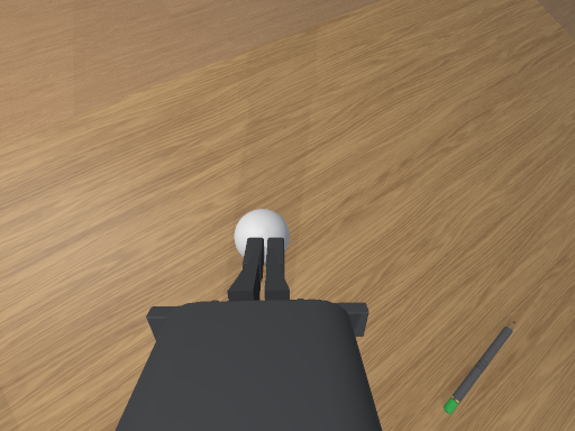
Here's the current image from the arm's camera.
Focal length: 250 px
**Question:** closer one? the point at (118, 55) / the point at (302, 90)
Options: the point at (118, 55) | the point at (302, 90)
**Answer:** the point at (302, 90)

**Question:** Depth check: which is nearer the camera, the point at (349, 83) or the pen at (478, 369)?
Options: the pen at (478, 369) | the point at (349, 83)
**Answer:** the pen at (478, 369)

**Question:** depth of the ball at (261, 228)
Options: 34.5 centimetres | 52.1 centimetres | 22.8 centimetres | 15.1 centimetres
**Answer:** 22.8 centimetres

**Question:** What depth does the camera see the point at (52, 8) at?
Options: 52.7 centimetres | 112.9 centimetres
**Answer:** 112.9 centimetres

